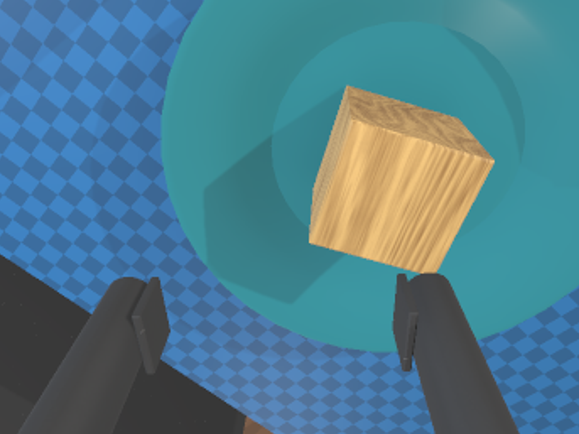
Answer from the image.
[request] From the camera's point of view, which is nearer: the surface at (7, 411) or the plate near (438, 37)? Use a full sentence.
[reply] Depth-wise, of the surface at (7, 411) and the plate near (438, 37), the nearer is the plate near (438, 37).
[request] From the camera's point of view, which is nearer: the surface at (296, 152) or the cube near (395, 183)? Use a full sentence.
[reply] Depth-wise, of the surface at (296, 152) and the cube near (395, 183), the nearer is the cube near (395, 183).
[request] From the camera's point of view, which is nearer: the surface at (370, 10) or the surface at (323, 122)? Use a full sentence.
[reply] Depth-wise, of the surface at (370, 10) and the surface at (323, 122), the nearer is the surface at (370, 10).
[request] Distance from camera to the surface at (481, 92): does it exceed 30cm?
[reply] no
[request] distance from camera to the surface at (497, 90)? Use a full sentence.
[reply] In camera coordinates, the surface at (497, 90) has a depth of 15.8cm.
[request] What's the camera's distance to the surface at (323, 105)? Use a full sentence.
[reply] In camera coordinates, the surface at (323, 105) has a depth of 16.6cm.
